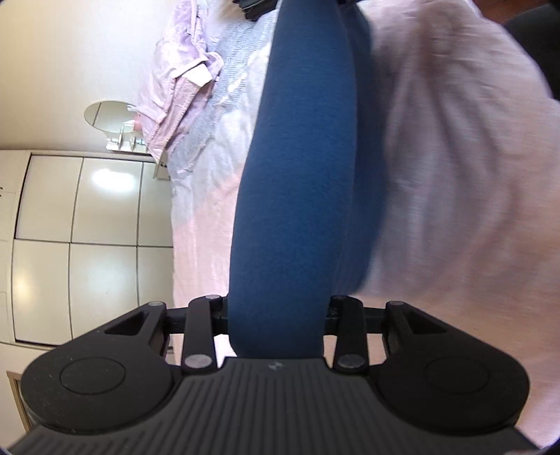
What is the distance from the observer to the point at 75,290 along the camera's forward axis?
5.356 feet

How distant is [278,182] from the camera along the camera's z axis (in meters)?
0.093

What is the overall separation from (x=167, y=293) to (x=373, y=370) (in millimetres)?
2271

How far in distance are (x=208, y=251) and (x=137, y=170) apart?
177.9 cm

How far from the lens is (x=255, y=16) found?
586 millimetres

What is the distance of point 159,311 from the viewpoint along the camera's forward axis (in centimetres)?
8.7

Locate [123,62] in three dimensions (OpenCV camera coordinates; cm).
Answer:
(-92.0, -97.7, 117.3)

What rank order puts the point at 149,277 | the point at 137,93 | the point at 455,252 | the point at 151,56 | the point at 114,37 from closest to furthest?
the point at 455,252, the point at 114,37, the point at 151,56, the point at 137,93, the point at 149,277

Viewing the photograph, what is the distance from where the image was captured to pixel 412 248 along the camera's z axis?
8.46 inches

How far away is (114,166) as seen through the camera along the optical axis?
2.012 metres

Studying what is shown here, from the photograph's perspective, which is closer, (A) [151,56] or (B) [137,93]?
(A) [151,56]

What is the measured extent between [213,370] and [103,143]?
2407 millimetres

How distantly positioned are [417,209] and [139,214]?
7.422ft

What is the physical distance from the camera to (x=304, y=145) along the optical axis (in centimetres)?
9.3

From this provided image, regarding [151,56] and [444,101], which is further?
[151,56]

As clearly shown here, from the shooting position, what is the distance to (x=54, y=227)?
1.629 meters

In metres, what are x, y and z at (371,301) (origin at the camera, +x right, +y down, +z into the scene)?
(0.102, 0.083, 0.252)

